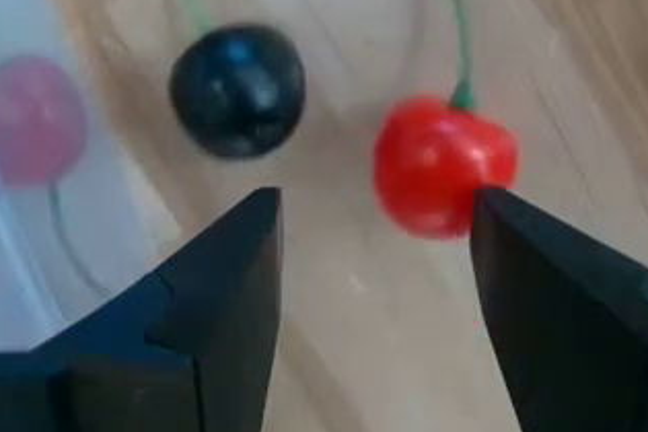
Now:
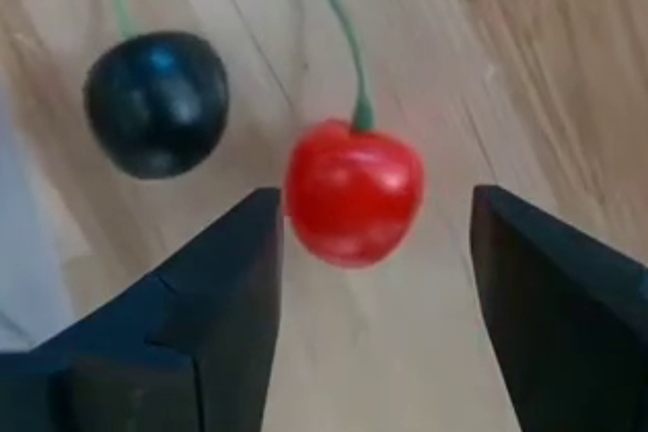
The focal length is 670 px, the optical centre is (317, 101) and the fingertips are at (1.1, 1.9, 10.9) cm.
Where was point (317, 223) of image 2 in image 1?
[406, 198]
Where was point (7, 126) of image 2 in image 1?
[100, 123]
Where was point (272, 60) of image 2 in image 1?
[341, 47]
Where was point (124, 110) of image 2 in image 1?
[206, 98]
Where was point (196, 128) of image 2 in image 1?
[275, 112]
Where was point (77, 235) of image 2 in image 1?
[169, 220]
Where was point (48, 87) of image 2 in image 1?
[134, 86]
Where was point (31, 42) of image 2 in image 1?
[117, 45]
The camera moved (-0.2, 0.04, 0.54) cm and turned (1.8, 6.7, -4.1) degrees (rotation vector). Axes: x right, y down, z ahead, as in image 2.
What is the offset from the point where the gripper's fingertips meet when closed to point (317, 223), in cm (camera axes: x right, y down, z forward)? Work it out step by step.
Same point in image 1: (406, 198)
Lens distortion: too large to triangulate
Depth ≈ 11.9 cm
Right of the camera = (x - centre x) · depth / focal length = (317 - 317) · 11.9 / 670 = 0.0 cm
Down from the camera = (y - centre y) · depth / focal length = (223 - 101) · 11.9 / 670 = 2.2 cm
Offset = (right, down, depth) - fingertips = (0.0, 2.2, 11.9) - (1.1, 1.9, 10.9) = (-1.1, 0.3, 1.0) cm
Between the fingers? maybe
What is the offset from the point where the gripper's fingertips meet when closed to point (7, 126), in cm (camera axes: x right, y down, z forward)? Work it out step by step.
Same point in image 1: (100, 123)
Lens distortion: small
With the camera's turn undone = (100, 123) rotated by (-1.8, -6.7, 4.1) degrees = (7, 126)
Parallax in x = 7 - 7 = 0 px, too small to triangulate
Depth ≈ 13.3 cm
Right of the camera = (x - centre x) · depth / focal length = (7 - 317) · 13.3 / 670 = -6.2 cm
Down from the camera = (y - centre y) · depth / focal length = (126 - 101) · 13.3 / 670 = 0.5 cm
Offset = (right, down, depth) - fingertips = (-6.2, 0.5, 13.3) - (1.1, 1.9, 10.9) = (-7.3, -1.4, 2.4) cm
Between the fingers? no
